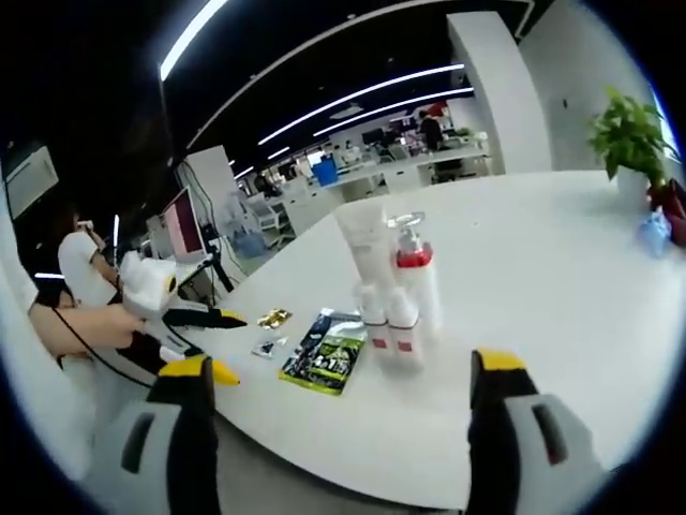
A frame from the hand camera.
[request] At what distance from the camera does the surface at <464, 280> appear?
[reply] Relative to the camera, the surface at <464, 280> sits at a depth of 13.6 in.
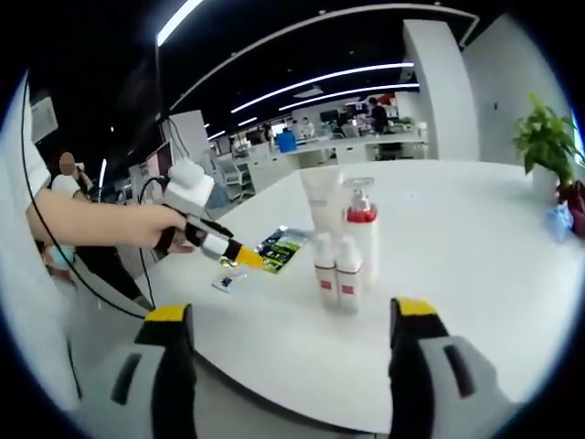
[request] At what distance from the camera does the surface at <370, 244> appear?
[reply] Relative to the camera, the surface at <370, 244> sits at a depth of 9.2 in.
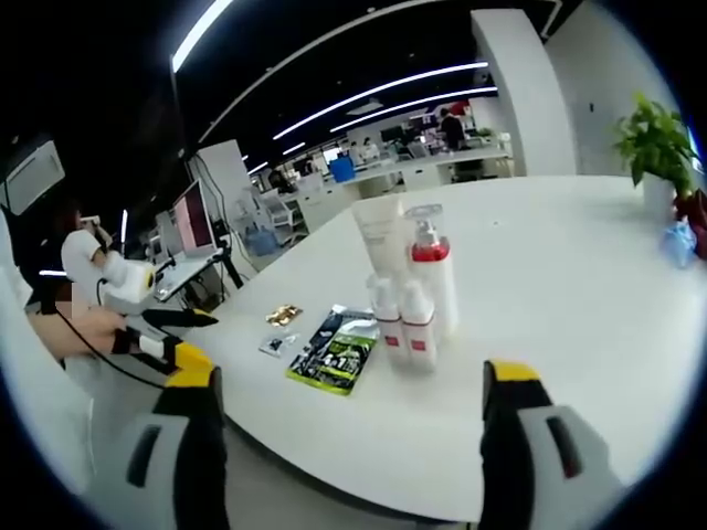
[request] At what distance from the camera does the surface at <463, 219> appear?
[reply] Relative to the camera, the surface at <463, 219> sits at a depth of 23.4 in.
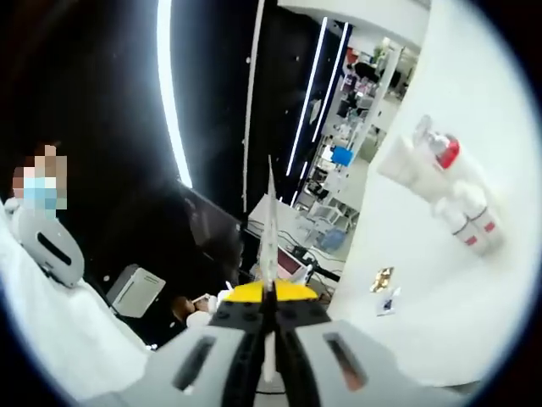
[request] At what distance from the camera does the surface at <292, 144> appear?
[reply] Relative to the camera, the surface at <292, 144> sits at a depth of 196.2 in.
